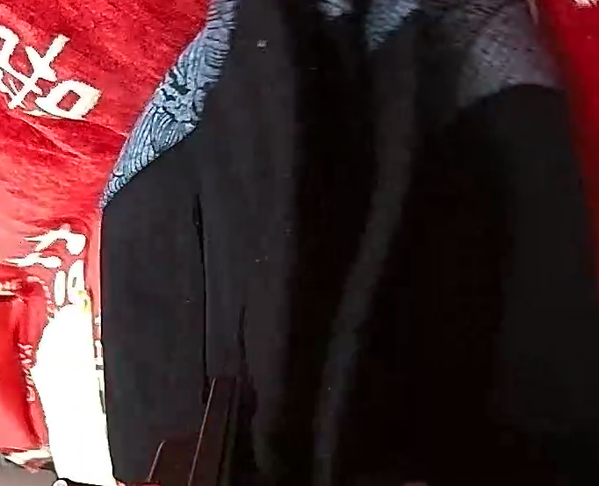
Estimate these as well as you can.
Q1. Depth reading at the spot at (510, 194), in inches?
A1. 4.9 inches.

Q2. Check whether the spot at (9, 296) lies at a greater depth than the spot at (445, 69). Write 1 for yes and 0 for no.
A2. 1

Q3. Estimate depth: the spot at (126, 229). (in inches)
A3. 10.7 inches.

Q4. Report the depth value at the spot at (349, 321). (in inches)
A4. 4.4 inches.

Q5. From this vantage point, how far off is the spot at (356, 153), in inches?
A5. 4.8 inches.

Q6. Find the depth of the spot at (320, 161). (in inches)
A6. 4.6 inches.

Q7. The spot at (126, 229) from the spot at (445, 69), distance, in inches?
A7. 7.6 inches.

